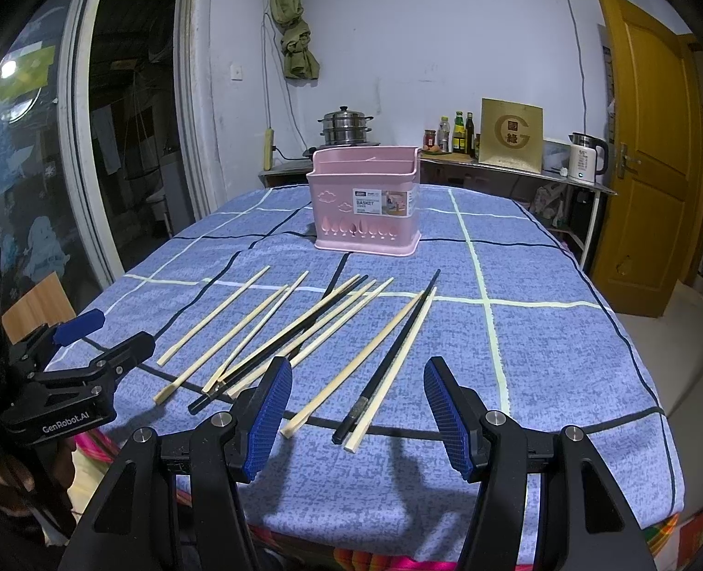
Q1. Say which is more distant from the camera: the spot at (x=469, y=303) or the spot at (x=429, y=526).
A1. spot at (x=469, y=303)

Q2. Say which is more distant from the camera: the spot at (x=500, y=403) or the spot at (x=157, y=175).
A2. spot at (x=157, y=175)

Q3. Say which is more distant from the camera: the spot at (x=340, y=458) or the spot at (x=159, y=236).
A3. spot at (x=159, y=236)

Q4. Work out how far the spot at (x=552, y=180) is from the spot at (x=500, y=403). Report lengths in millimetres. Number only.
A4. 1244

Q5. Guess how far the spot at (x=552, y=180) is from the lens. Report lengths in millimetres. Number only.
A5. 960

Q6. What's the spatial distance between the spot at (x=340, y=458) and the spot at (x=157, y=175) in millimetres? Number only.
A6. 3477

